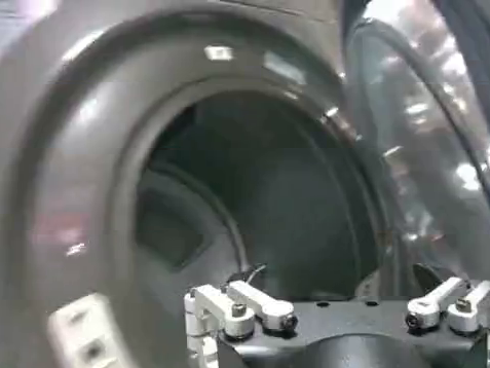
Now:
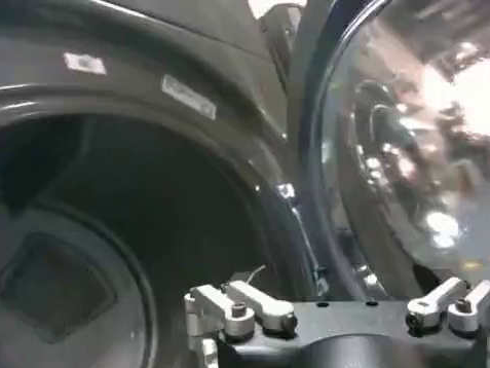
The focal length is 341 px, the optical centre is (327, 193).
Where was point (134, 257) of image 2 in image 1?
[221, 206]
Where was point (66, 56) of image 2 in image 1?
[207, 49]
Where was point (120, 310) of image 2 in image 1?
[215, 250]
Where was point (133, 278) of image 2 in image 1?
[222, 223]
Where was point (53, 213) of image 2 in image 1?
[156, 173]
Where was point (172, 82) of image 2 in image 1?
[271, 57]
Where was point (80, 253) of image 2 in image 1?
[179, 205]
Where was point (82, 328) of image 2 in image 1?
[189, 264]
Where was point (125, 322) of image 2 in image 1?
[220, 258]
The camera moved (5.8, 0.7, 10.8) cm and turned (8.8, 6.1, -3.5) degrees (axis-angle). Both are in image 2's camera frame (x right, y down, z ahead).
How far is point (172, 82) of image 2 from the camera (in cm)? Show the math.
In image 1: (271, 57)
Lens distortion: small
Without the rotation = (271, 57) rotated by (-8.8, -6.1, 3.5) degrees = (243, 108)
Parallax in x = 243 - 172 = 71 px
Pixels from centre = 243 - 327 = -84 px
Depth = (focal length * move right - pixels from centre * move ahead) / parallax = (341 * 5.8 - (-84) * 10.8) / 71 = (1977.8 - (-907.2)) / 71 = 2885 / 71 = 40.6 cm
